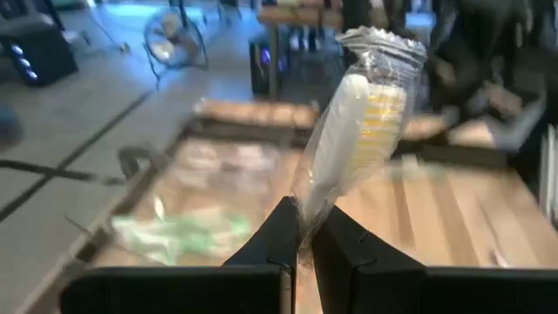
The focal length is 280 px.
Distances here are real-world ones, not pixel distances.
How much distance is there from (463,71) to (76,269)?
57.0 cm

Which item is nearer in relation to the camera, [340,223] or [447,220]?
[340,223]

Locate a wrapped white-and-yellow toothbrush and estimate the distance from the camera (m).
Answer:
(354, 131), 0.081 m

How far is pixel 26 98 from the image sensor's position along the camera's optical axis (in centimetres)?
268.2

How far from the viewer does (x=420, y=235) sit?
46.0cm

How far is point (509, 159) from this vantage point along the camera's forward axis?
1.874ft

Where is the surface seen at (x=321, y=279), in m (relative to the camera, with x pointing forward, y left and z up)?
(0.083, -0.012, -0.035)

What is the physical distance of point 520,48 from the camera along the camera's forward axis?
0.993 ft

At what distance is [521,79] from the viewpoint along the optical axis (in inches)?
11.38

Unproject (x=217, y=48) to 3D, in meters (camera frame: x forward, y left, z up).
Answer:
(3.522, 0.791, 1.392)

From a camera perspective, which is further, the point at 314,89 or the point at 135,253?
the point at 314,89

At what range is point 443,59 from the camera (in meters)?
0.320

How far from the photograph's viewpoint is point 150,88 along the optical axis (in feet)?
9.141

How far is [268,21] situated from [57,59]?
2554 mm

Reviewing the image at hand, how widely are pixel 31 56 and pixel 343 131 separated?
3.697m

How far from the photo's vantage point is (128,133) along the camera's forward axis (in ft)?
7.236

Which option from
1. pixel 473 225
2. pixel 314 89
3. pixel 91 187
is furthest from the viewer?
pixel 314 89

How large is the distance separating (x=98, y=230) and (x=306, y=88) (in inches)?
88.80
